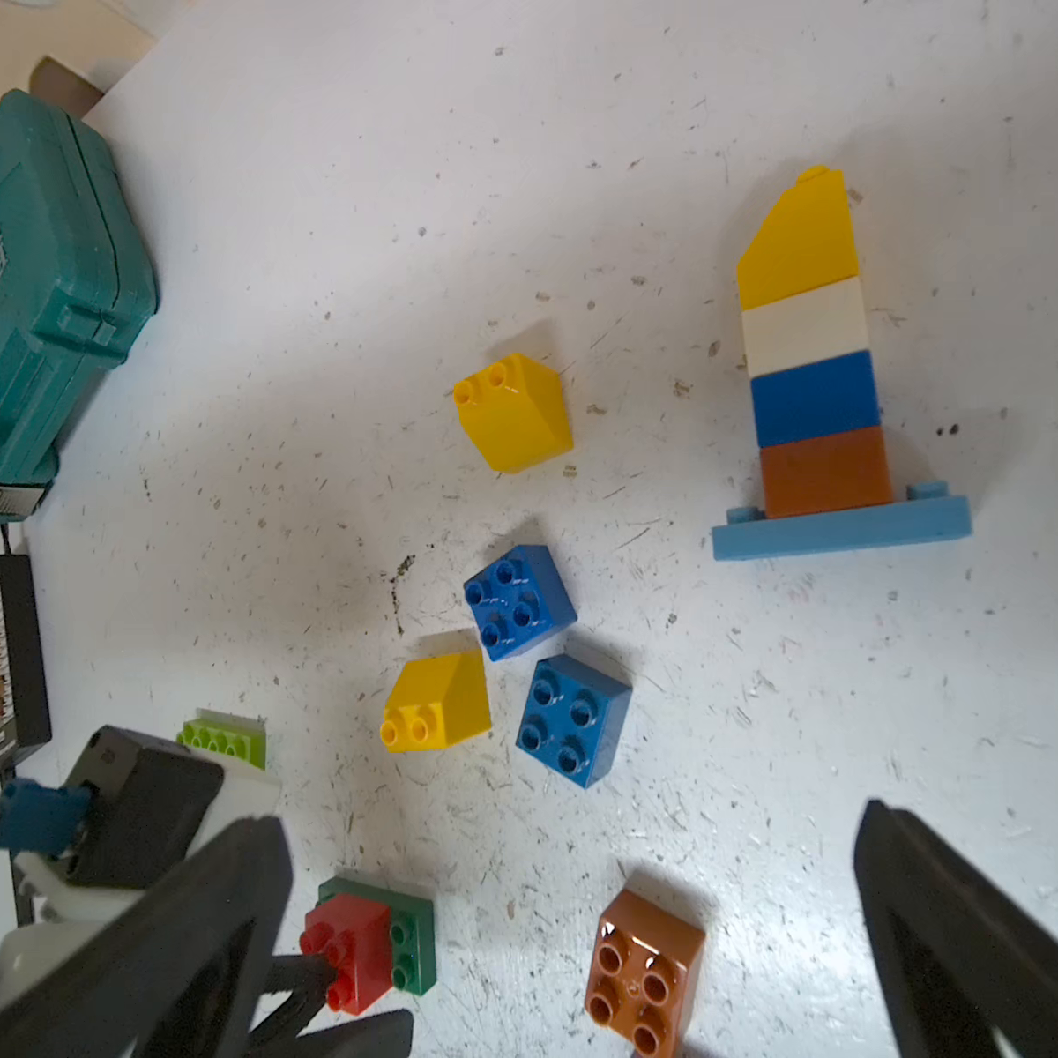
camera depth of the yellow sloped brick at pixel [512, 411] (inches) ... 9
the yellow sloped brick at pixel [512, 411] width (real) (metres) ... 0.04
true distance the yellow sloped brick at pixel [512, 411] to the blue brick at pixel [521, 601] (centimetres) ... 7
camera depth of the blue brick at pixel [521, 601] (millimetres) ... 219
